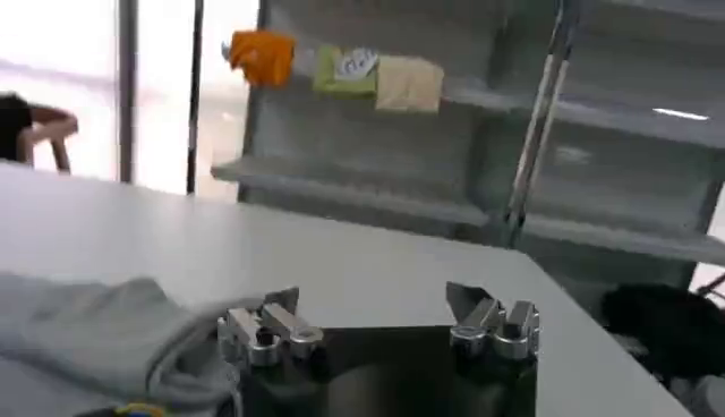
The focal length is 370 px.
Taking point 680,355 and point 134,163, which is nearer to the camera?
point 680,355

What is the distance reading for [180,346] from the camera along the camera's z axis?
0.874 feet

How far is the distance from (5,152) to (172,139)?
653 millimetres

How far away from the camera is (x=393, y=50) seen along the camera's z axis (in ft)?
4.794

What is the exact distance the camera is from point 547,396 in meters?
0.297

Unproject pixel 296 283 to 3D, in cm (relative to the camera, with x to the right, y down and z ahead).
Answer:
(-7.6, 7.7, 40.5)

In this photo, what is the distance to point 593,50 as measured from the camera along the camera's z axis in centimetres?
142.1

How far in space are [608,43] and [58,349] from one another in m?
1.799

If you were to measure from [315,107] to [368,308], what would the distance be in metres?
1.238

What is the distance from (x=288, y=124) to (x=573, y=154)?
1.177m

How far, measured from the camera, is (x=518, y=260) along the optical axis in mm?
611

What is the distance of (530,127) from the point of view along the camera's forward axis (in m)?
1.020

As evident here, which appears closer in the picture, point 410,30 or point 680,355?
point 680,355

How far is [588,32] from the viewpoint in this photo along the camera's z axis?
4.586 ft

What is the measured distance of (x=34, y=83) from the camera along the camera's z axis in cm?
178.2

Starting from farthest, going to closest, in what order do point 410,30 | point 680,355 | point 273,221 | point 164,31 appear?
point 164,31
point 410,30
point 680,355
point 273,221

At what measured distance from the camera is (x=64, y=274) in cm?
34.5

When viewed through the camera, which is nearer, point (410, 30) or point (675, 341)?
point (675, 341)

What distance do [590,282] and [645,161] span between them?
1.820ft

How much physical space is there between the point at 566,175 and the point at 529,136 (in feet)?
2.091

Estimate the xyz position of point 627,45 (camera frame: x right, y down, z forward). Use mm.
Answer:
(1013, -648, 1412)

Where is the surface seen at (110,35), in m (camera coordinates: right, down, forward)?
(-1.191, -0.830, 1.704)

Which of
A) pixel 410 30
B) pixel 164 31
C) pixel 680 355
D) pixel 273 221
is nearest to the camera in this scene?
pixel 273 221
